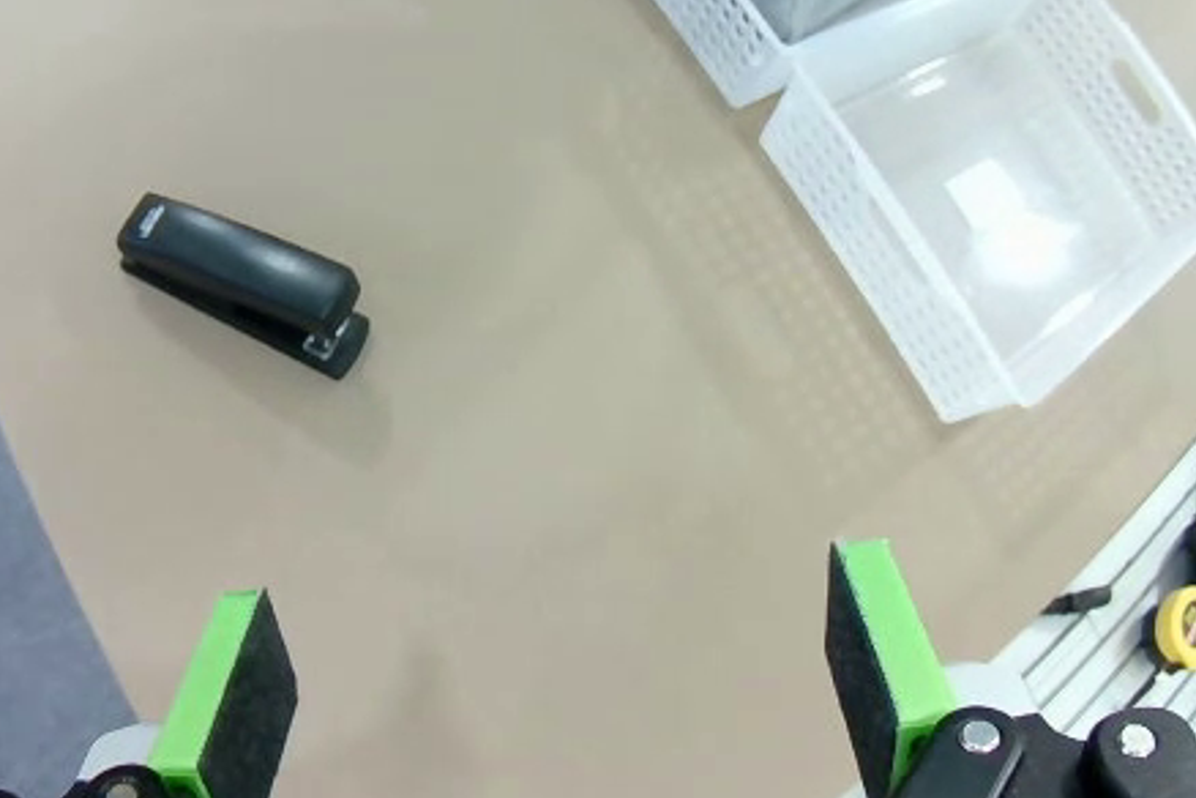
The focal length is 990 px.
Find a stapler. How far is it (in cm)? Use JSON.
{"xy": [244, 282], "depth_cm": 40.6}
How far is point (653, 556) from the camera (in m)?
0.45
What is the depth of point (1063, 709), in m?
0.59
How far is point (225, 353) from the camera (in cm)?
45.0
